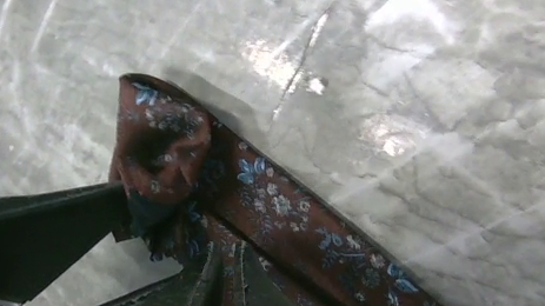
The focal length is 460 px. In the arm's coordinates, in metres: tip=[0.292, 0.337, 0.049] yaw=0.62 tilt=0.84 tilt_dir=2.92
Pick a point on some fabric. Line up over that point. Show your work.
Fabric: pixel (199, 186)
Going straight down, the gripper lands at: (274, 228)
Offset right in the picture ≈ -0.034 m
Offset up in the picture ≈ 0.011 m
Picture right, in the arm's axes = (cos(yaw), sin(yaw)) = (cos(0.62), sin(0.62)) = (0.814, 0.581)
Picture up, in the arm's axes = (-sin(yaw), cos(yaw)) = (-0.581, 0.814)
Move = offset right × picture right + offset up × picture up = -0.034 × (0.814, 0.581) + 0.011 × (-0.581, 0.814) = (-0.034, -0.011) m
Target = tip + move = (0.292, 0.337) + (-0.034, -0.011) = (0.258, 0.326) m
Distance to move = √((-0.034)² + (-0.011)²) = 0.036 m
Lined up before moving (within 0.02 m)? 0.036 ≥ 0.02, so no
